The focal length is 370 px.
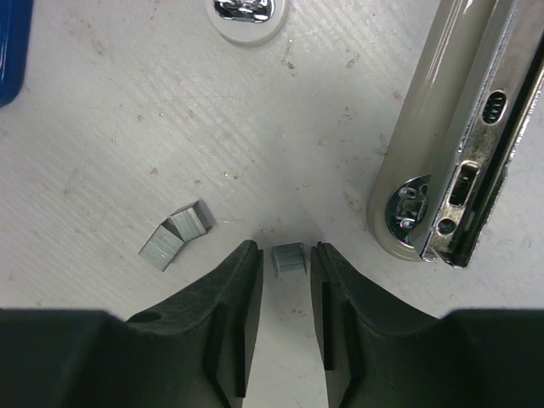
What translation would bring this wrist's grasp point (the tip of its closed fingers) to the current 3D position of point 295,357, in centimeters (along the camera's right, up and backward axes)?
(0.5, -5.2, -1.9)

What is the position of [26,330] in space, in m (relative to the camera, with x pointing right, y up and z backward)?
(-0.022, -0.011, -0.034)

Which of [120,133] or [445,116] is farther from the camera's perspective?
[120,133]

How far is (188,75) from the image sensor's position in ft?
0.444

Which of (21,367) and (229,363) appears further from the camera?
(229,363)

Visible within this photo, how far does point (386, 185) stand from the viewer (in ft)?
0.443

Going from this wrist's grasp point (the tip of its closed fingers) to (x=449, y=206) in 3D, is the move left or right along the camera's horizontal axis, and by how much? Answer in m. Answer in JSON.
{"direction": "right", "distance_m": 0.049}

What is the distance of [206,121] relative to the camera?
14.0cm

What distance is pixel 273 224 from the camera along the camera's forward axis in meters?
0.149

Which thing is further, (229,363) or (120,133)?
(120,133)

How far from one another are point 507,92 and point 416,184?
1.56 inches

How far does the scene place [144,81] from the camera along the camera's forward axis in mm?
138

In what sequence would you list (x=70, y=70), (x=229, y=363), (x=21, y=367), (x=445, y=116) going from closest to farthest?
(x=21, y=367) < (x=229, y=363) < (x=445, y=116) < (x=70, y=70)

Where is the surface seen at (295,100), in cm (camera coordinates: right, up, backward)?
(0.9, 3.7, -13.3)

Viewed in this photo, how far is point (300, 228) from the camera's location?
0.148 metres

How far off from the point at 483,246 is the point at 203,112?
12.0 centimetres

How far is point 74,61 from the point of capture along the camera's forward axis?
0.456 feet

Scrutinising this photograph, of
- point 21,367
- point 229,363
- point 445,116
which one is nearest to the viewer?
point 21,367

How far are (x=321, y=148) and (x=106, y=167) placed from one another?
0.086 metres

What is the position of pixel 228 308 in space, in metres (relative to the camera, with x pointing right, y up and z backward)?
(-0.009, -0.023, -0.082)

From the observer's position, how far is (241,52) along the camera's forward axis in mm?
130

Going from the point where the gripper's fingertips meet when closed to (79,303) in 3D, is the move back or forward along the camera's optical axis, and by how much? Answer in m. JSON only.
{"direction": "forward", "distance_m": 0.025}

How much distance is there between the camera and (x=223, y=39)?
0.426 feet

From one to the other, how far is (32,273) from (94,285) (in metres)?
0.029

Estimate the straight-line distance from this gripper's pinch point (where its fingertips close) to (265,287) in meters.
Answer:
0.022
